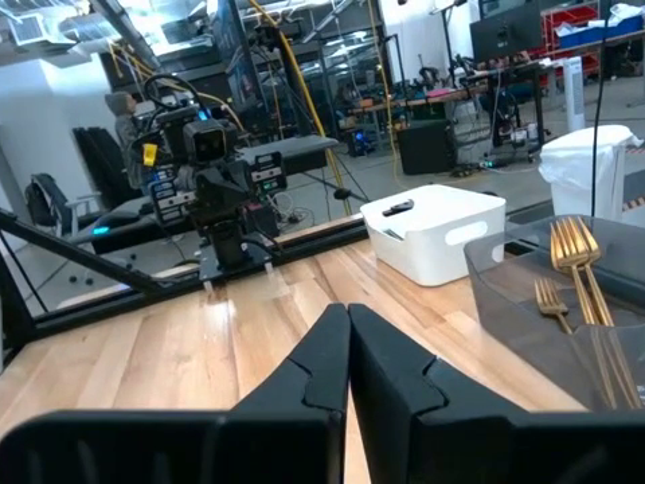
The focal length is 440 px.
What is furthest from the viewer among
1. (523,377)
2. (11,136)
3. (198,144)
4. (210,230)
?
(11,136)

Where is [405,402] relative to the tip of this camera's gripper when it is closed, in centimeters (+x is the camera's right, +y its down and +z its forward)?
(0.4, 0.5, -4.4)

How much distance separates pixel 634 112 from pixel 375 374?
5987 mm

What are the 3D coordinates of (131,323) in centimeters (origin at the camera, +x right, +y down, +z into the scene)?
(-30.0, 12.7, 67.5)

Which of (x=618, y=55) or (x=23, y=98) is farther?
(x=618, y=55)

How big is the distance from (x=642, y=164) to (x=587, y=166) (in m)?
1.922

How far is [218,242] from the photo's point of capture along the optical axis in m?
0.736

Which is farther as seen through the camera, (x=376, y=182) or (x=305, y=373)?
(x=376, y=182)

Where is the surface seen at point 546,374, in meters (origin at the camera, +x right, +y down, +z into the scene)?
(0.183, 0.108, 0.359)

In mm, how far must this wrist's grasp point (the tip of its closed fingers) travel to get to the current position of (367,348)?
25

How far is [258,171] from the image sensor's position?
60.1cm

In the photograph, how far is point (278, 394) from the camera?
62 mm

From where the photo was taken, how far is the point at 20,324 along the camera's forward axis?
0.683 metres

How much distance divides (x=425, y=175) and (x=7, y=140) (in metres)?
4.279

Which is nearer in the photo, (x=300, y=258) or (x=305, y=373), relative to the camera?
(x=305, y=373)

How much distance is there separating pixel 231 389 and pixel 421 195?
0.432 meters

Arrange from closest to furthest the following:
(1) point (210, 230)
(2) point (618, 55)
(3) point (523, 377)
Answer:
(3) point (523, 377), (1) point (210, 230), (2) point (618, 55)

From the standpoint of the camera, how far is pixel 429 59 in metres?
5.075

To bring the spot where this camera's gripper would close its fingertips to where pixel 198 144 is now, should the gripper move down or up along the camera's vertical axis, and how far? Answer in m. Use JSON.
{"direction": "up", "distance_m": 0.145}

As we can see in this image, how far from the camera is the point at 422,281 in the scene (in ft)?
1.836

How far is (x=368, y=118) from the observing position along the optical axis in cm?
527.9

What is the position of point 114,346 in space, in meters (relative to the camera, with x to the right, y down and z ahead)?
(-0.292, 0.146, 0.605)

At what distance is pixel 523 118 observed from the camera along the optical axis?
4.632 metres

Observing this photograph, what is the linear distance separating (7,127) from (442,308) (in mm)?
5205

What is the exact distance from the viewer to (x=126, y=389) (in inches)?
19.13

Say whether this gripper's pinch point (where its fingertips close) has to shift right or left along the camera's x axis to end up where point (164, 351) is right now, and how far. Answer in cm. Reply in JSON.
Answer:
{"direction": "left", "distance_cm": 21.2}

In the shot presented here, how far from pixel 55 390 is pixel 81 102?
483.4cm
